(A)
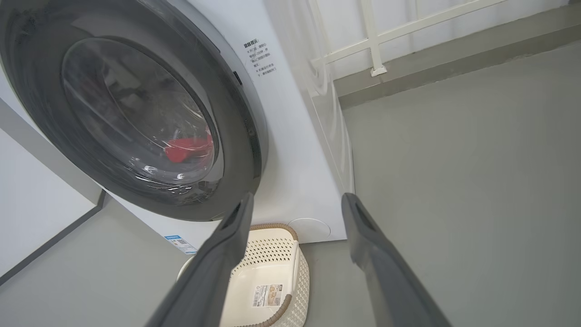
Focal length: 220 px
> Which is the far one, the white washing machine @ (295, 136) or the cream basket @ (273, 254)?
Between the white washing machine @ (295, 136) and the cream basket @ (273, 254), the more distant from the lens is the cream basket.
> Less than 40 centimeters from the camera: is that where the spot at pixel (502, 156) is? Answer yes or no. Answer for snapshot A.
No.
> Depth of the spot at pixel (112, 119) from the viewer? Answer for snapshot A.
The camera is separated from the spot at pixel (112, 119) by 49.2 centimeters.
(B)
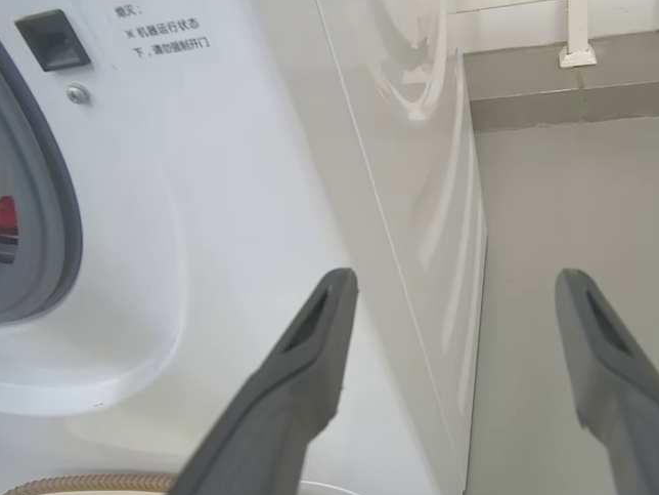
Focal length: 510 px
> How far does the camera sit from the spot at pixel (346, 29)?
Along the camera's viewing axis, the spot at pixel (346, 29) is 22.6 centimeters out.
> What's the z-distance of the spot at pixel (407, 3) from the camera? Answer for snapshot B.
Looking through the camera, the spot at pixel (407, 3) is about 33.1 centimeters away.
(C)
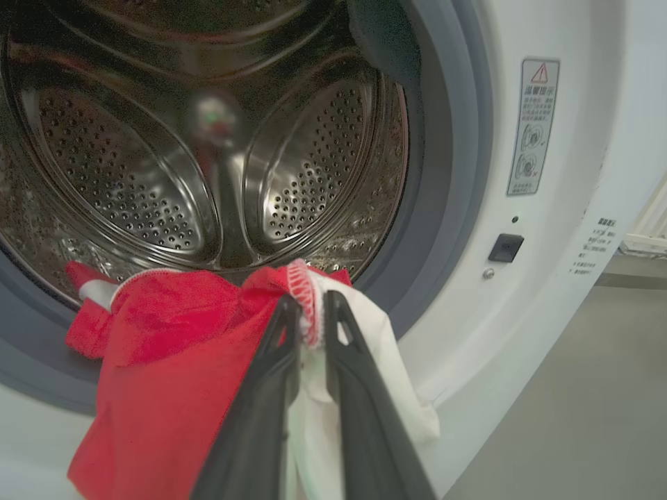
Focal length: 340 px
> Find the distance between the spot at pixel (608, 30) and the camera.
The z-distance from the camera to the spot at pixel (608, 30) is 18.1 centimeters.
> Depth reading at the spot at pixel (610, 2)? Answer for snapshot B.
From where the picture was taken, the spot at pixel (610, 2) is about 88.5 centimeters away.
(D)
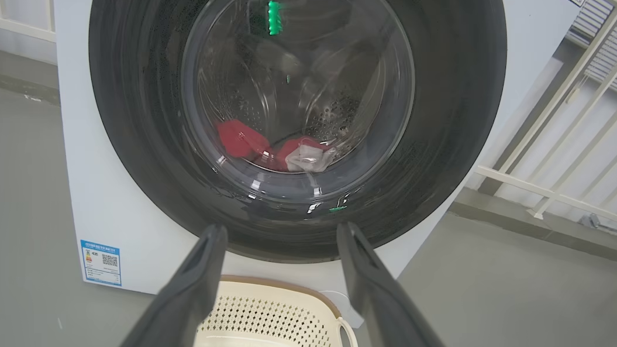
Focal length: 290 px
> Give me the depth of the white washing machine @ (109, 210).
As far as I can tell, the white washing machine @ (109, 210) is 46.0 centimeters from the camera.
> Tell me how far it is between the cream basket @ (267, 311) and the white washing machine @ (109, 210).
The straight-line distance between the cream basket @ (267, 311) and the white washing machine @ (109, 210) is 35.2 centimeters.
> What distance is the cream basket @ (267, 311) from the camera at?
The z-distance from the camera to the cream basket @ (267, 311) is 57.3 centimeters.
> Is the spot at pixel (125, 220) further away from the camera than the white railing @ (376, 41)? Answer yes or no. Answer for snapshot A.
Yes.
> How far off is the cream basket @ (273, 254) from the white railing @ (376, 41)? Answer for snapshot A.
The distance of the white railing @ (376, 41) from the cream basket @ (273, 254) is about 99.5 centimeters.
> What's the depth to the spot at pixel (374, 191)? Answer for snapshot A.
The spot at pixel (374, 191) is at a depth of 67.1 centimeters.
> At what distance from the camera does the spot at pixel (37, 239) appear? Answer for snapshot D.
The picture puts the spot at pixel (37, 239) at a depth of 60.0 centimeters.
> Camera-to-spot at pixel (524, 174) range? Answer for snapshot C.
In camera coordinates, the spot at pixel (524, 174) has a depth of 23.2 centimeters.
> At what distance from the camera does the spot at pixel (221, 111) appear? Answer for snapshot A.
In camera coordinates, the spot at pixel (221, 111) has a depth of 31.7 centimeters.
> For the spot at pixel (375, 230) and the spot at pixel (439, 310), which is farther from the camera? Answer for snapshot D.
Of the spot at pixel (375, 230) and the spot at pixel (439, 310), the more remote from the camera is the spot at pixel (439, 310).
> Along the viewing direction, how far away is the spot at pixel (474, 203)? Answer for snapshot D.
The spot at pixel (474, 203) sits 142.7 centimeters from the camera.
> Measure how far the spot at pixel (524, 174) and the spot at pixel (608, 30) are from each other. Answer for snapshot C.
Straight-line distance, the spot at pixel (524, 174) to the spot at pixel (608, 30): 8.8 centimeters.
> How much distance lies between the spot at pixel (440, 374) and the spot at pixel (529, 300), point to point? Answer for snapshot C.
Between the spot at pixel (440, 374) and the spot at pixel (529, 300), the distance is 9.9 centimeters.
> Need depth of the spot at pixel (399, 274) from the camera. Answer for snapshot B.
From where the picture was taken, the spot at pixel (399, 274) is about 29.8 centimeters away.
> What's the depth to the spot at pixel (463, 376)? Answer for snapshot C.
From the lens, the spot at pixel (463, 376) is about 30.5 centimeters away.
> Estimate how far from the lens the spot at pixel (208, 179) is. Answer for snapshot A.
The camera is separated from the spot at pixel (208, 179) by 44.8 centimeters.
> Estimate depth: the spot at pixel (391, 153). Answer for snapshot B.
The estimated depth of the spot at pixel (391, 153) from the camera is 28.7 centimeters.
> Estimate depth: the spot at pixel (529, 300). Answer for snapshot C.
Seen from the camera, the spot at pixel (529, 300) lies at a depth of 28.0 centimeters.
